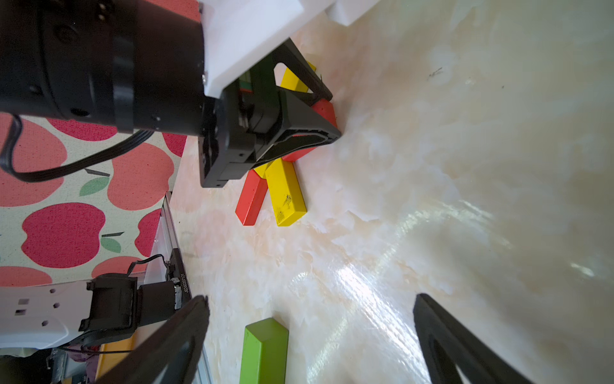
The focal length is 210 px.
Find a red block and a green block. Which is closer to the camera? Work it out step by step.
Red block: at (254, 188), depth ≈ 24.6 cm
Green block: at (265, 339), depth ≈ 18.4 cm
Comparison: 18.4 < 24.6
Closer to the camera: green block
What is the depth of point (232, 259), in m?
0.289
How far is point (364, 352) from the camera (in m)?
0.147
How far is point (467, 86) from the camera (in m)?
0.125
